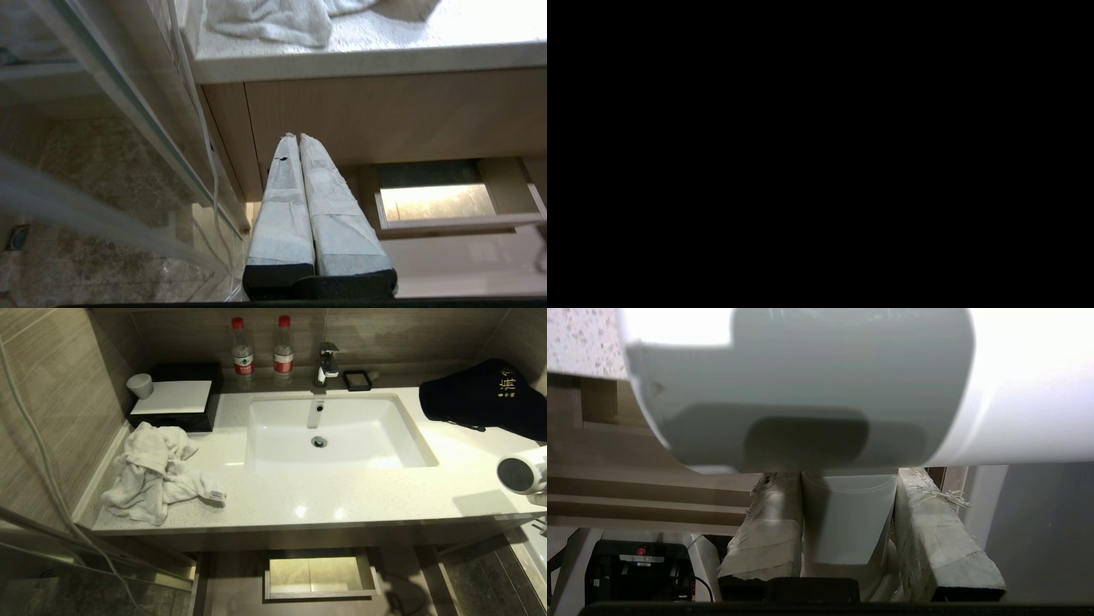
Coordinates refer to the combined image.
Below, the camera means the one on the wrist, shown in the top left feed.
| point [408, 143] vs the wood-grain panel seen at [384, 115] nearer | The wood-grain panel seen at [384, 115]. |
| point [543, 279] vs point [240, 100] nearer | Point [240, 100]. |
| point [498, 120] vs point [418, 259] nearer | Point [498, 120]. |
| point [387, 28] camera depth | 0.324 meters. |
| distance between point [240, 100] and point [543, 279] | 0.932 meters. |
